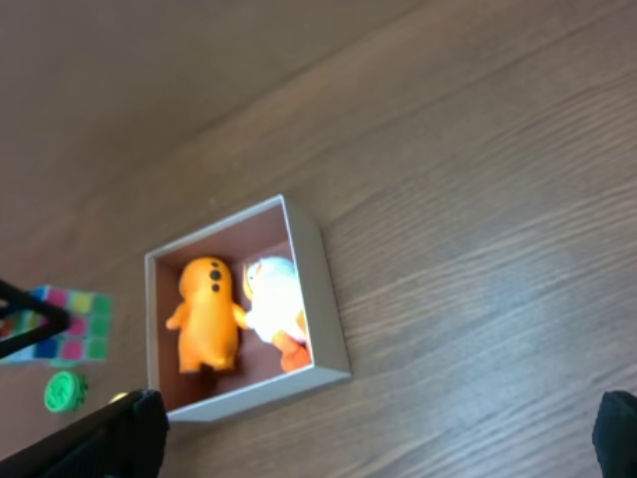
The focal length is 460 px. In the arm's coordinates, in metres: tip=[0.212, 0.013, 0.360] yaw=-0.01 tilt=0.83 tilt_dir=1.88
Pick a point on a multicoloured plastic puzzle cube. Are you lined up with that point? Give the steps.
Multicoloured plastic puzzle cube: at (76, 345)
Where the gripper would land if lowered straight down: (504, 417)
Gap right in the picture ≈ -0.308 m
Gap up in the picture ≈ 0.050 m
Picture right, in the arm's axes = (cos(yaw), sin(yaw)) = (cos(-0.01), sin(-0.01)) = (1.000, -0.010)
Picture up, in the arm's axes = (-sin(yaw), cos(yaw)) = (0.010, 1.000)
Move = gap right * picture right + gap up * picture up = -0.308 * (1.000, -0.010) + 0.050 * (0.010, 1.000) = (-0.307, 0.053) m
Target = tip + move = (0.212, 0.013) + (-0.307, 0.053) = (-0.095, 0.066) m
Length of the move = sqrt((-0.307)^2 + 0.053^2) = 0.312 m
Lined up (within 0.02 m)? 0.312 >= 0.02, so no
